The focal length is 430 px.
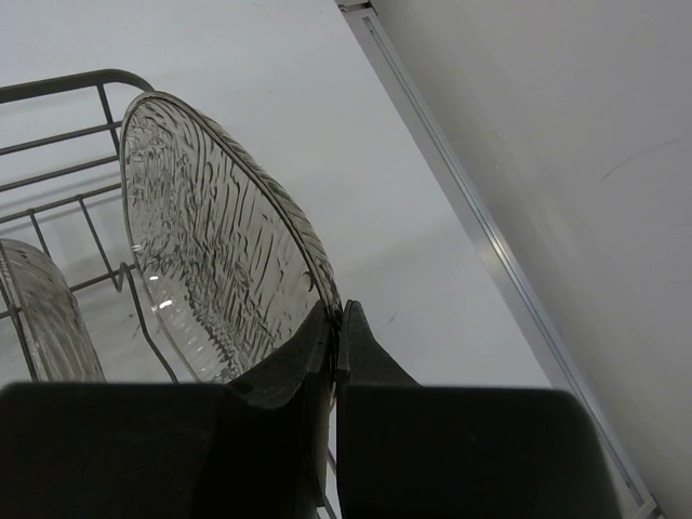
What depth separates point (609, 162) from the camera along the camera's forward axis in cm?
34.4

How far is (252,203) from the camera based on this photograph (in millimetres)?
156

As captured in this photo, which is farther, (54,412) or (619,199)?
(619,199)

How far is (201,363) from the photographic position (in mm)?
211

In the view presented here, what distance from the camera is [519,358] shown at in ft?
1.270

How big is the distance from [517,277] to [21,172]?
0.436 meters

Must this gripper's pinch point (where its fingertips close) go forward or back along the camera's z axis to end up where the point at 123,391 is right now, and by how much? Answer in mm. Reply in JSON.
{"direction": "back", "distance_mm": 116}

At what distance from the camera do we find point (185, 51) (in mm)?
372

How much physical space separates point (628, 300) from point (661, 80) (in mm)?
185

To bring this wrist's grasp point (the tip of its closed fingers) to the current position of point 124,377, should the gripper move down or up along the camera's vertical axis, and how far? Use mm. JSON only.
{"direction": "down", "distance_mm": 64}

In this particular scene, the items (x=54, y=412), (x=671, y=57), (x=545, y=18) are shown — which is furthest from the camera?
(x=545, y=18)

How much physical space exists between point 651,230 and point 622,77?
12.1 cm

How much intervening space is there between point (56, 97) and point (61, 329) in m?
0.246

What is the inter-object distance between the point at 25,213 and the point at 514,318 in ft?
1.325

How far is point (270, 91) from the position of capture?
387 mm

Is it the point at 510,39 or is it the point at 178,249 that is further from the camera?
the point at 510,39

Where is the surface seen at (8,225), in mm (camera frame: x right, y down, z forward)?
(-242, -22, 292)

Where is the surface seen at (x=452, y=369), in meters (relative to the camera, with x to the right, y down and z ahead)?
(0.083, 0.097, 0.363)

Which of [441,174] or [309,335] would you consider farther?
[441,174]

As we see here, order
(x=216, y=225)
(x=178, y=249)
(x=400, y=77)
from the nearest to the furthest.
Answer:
(x=216, y=225) < (x=178, y=249) < (x=400, y=77)

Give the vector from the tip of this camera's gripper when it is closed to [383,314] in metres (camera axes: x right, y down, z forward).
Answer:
(0.029, 0.030, 0.210)

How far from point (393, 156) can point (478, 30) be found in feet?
0.473

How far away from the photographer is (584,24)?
319 mm

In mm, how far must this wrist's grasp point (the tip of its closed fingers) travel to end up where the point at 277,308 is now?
29

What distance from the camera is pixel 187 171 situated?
0.576 feet

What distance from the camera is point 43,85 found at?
0.217m

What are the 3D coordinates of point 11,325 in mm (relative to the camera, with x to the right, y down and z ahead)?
(-226, 46, 276)
